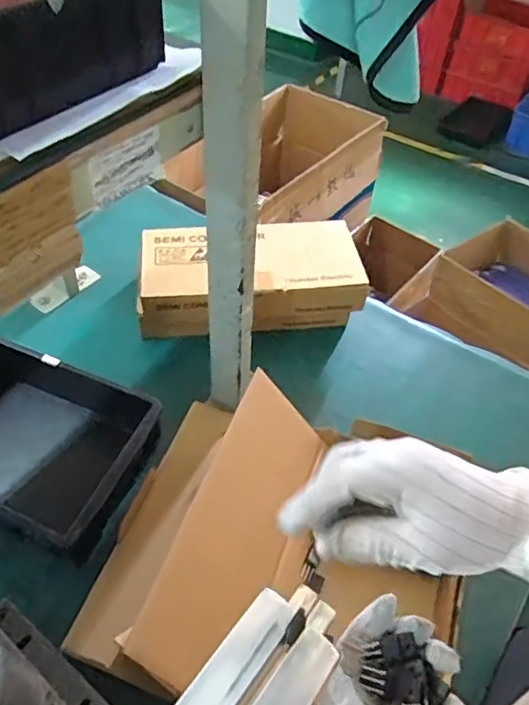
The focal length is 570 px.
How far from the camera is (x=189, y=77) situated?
47.3 centimetres

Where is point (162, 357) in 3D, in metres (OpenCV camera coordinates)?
(-0.160, 0.008, 0.885)

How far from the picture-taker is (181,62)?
0.483 m

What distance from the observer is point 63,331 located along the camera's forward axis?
0.897 meters

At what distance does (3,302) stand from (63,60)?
18.6cm

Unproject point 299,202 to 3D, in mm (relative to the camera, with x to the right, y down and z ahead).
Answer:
(87, -379, 1416)

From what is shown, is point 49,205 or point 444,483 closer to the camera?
point 444,483

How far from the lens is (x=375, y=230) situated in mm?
1790

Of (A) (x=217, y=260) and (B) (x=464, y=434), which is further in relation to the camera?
(B) (x=464, y=434)

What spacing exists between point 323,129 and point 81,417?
4.453 ft

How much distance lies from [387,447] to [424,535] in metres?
0.054

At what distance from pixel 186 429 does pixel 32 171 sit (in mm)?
422

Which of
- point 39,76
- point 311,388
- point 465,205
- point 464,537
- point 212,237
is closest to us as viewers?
point 464,537

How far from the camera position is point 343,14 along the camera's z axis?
365 mm

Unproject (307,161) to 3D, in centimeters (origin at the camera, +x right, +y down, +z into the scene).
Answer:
(14.9, -66.1, 193.6)

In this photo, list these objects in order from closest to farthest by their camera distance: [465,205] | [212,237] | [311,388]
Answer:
[212,237] < [311,388] < [465,205]

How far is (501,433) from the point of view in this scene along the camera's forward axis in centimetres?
85.7

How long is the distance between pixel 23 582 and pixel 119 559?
0.420 ft

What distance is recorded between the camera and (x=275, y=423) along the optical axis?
679 millimetres

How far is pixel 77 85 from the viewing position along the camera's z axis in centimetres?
41.7

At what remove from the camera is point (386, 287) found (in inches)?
72.74

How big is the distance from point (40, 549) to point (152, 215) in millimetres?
641

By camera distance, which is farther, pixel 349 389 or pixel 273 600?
pixel 349 389
